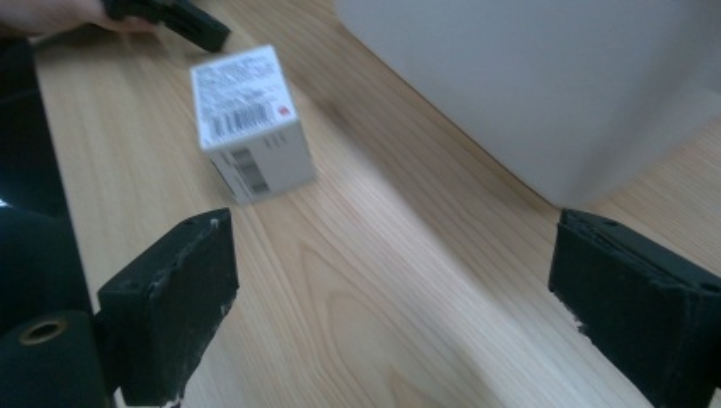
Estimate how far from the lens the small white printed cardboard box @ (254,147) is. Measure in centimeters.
~17.2 cm.
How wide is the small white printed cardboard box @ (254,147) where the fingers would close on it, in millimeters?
~45 mm.
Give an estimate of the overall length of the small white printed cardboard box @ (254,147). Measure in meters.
~0.075 m.
